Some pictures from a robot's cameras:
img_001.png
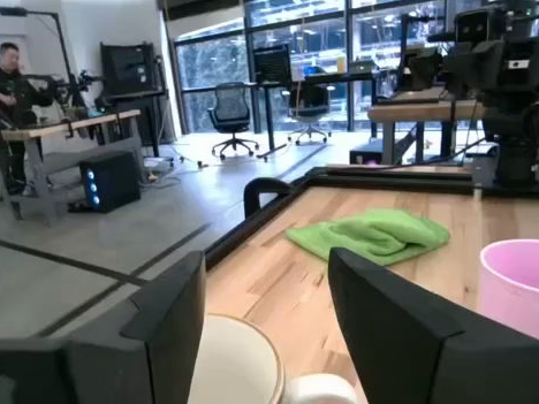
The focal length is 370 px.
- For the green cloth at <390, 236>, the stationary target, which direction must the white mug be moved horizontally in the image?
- right
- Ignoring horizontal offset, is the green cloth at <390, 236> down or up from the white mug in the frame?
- up
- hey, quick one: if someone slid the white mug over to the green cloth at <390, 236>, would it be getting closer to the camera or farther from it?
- farther
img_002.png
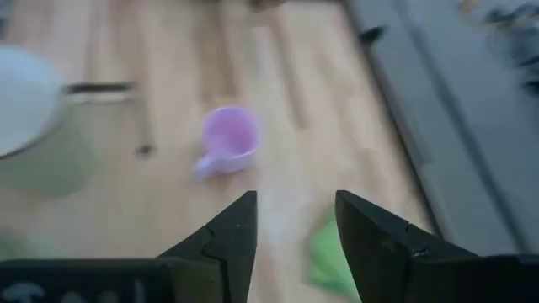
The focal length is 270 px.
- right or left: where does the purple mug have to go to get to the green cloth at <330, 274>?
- right
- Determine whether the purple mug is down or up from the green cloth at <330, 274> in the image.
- up
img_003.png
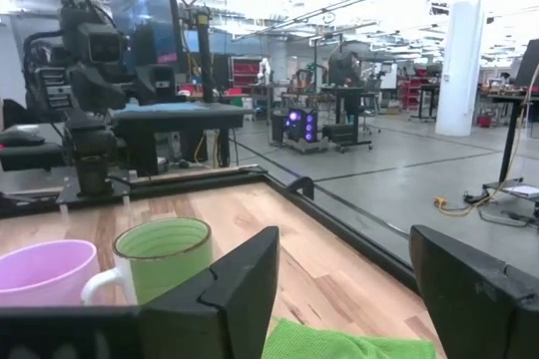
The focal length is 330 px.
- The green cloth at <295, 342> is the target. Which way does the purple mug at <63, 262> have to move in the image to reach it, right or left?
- right
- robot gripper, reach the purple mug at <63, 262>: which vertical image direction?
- down
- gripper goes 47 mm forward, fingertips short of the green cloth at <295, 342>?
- yes
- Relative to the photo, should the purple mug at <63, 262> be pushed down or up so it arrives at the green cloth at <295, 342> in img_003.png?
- down
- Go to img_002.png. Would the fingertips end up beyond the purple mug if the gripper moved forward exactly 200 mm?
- no
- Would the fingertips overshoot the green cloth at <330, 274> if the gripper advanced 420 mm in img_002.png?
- yes
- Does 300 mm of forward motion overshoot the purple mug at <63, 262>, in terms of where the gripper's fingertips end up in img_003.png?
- yes
